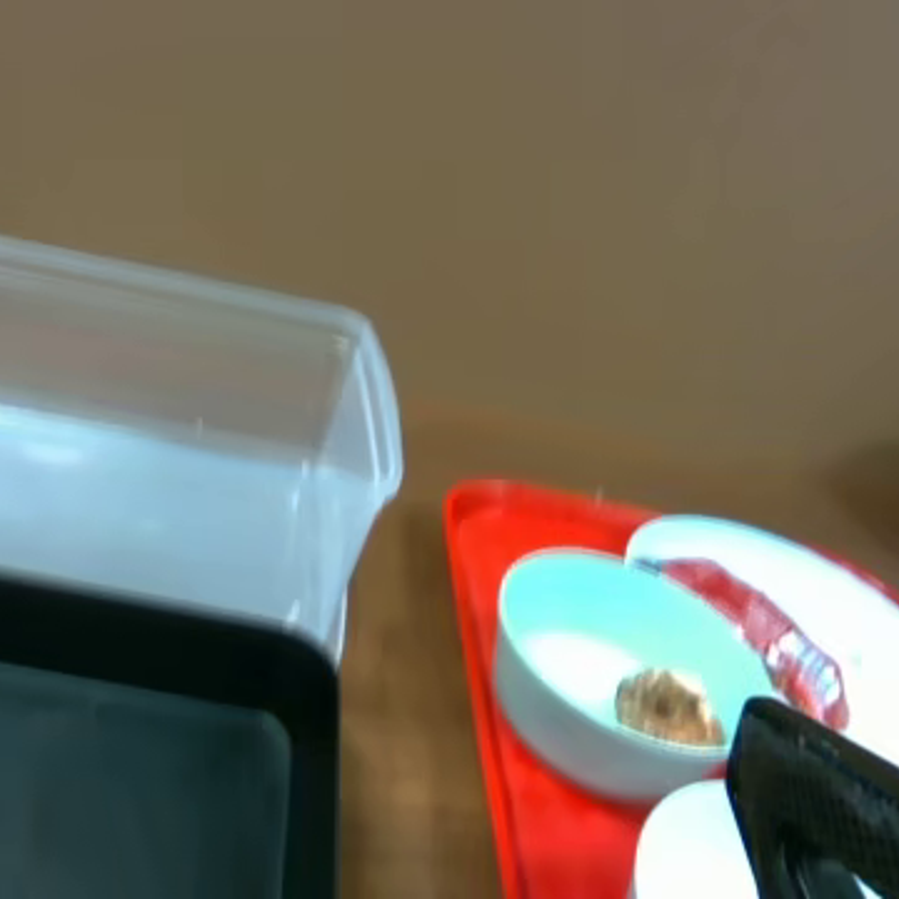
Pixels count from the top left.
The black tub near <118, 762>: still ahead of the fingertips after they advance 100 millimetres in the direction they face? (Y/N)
Y.

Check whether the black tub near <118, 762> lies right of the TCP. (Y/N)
N.

